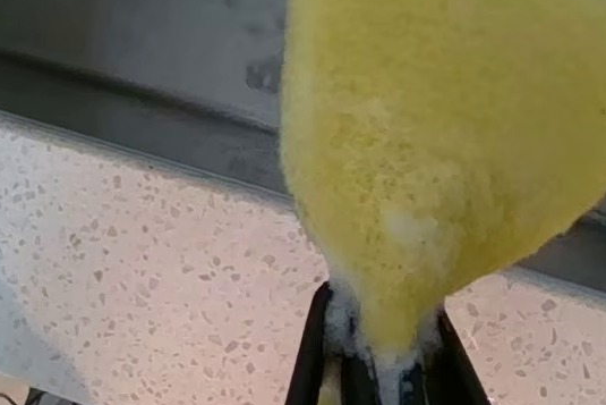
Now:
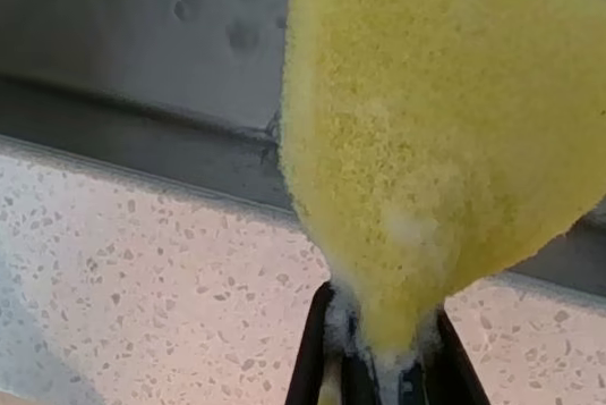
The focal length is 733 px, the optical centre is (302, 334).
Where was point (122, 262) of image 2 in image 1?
[106, 239]
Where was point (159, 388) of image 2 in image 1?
[140, 368]
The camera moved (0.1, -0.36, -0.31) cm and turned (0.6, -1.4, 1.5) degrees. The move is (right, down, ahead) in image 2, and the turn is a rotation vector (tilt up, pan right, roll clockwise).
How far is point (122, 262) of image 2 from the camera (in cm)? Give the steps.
Same point in image 1: (106, 239)
Lens distortion: small
With the camera's turn undone = (106, 239) rotated by (-0.6, 1.4, -1.5) degrees = (123, 252)
Shift in y = 252 - 262 = -10 px
Pixels from centre = 252 - 334 = -82 px
Depth = (focal length * move down - pixels from centre * move ahead) / shift = (733 * (-0.36) - (-82) * (-0.31)) / (-10) = (-263.88 - 25.42) / (-10) = -289.3 / (-10) = 28.9 cm
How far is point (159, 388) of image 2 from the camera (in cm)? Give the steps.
Same point in image 1: (140, 368)
Lens distortion: small
With the camera's turn undone = (140, 368) rotated by (-0.6, 1.4, -1.5) degrees = (160, 379)
Shift in y = 379 - 388 = -9 px, too small to triangulate
Depth by eye ~ 29.4 cm
